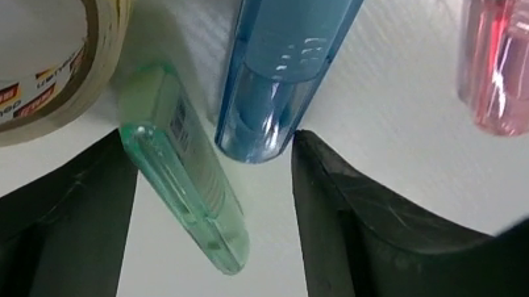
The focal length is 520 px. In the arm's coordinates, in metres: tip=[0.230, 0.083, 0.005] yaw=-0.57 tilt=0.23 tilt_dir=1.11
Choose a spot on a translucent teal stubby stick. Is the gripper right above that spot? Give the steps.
Translucent teal stubby stick: pixel (163, 134)
Going straight down, the gripper lands at: (212, 138)
Error right in the picture: about -0.010 m
Error up in the picture: about 0.021 m
Picture right, in the arm's axes = (cos(yaw), sin(yaw)) = (cos(-0.57), sin(-0.57)) = (0.842, -0.540)
Picture up, in the arm's axes = (-sin(yaw), cos(yaw)) = (0.540, 0.842)
Move = error right * picture right + error up * picture up = -0.010 * (0.842, -0.540) + 0.021 * (0.540, 0.842) = (0.003, 0.023) m
Target = tip + move = (0.230, 0.083) + (0.003, 0.023) = (0.233, 0.106) m
Distance to move = sqrt(0.003^2 + 0.023^2) = 0.023 m
Lined up (within 0.02 m)? 0.023 >= 0.02, so no
